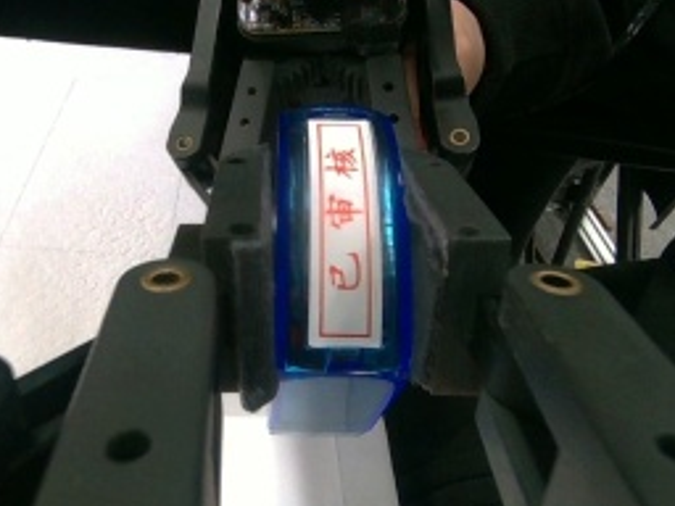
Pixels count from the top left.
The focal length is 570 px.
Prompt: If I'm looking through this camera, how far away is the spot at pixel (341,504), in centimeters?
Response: 23.4 centimeters.

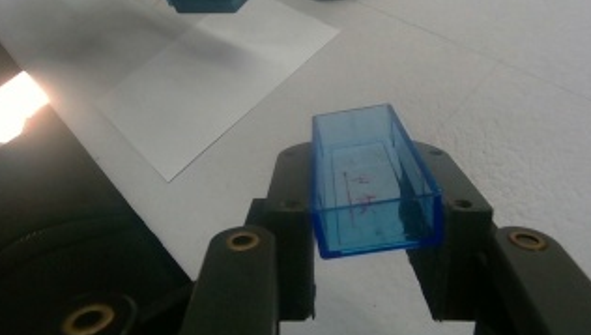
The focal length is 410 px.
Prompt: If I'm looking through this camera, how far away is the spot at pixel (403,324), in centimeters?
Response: 16.6 centimeters.

